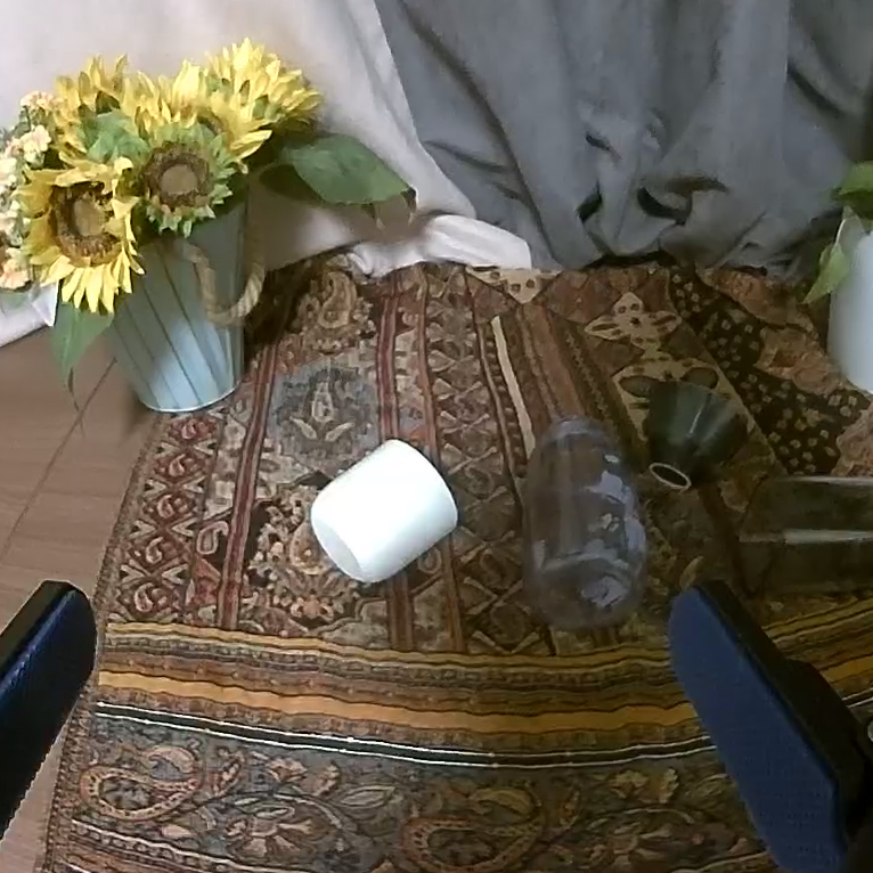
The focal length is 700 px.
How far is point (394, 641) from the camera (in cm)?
37.4
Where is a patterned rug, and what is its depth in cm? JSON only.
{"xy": [399, 835], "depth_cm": 28.2}
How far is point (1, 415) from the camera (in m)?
0.575
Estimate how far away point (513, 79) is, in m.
0.497
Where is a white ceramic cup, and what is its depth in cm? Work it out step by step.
Location: (386, 511)
Opposite edges: (326, 554), (438, 471)
Span in the image = sqrt((438 - 326)^2 + (554 - 471)^2) = 139 px
Actual span ≈ 8.0 cm
Distance = focal length * actual span / span in the image = 700 * 8.0 / 139 = 40.3 cm
